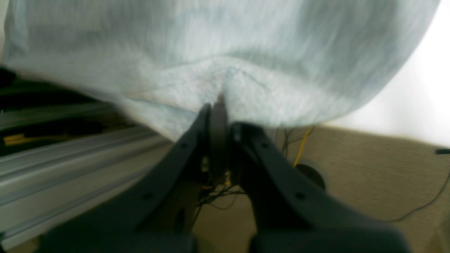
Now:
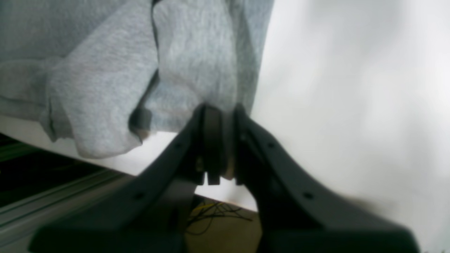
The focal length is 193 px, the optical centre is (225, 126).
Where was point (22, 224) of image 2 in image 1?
[91, 158]
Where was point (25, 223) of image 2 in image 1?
[94, 157]
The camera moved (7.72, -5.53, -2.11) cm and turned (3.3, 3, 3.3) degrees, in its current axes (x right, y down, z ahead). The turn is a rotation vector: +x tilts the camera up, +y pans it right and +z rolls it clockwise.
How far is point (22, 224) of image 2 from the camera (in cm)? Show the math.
Same point in image 1: (91, 158)
Lens distortion: too large to triangulate
Depth ≈ 20.1 cm
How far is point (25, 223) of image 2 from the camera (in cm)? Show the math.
Same point in image 1: (94, 157)
Lens distortion: too large to triangulate
Depth ≈ 20.4 cm
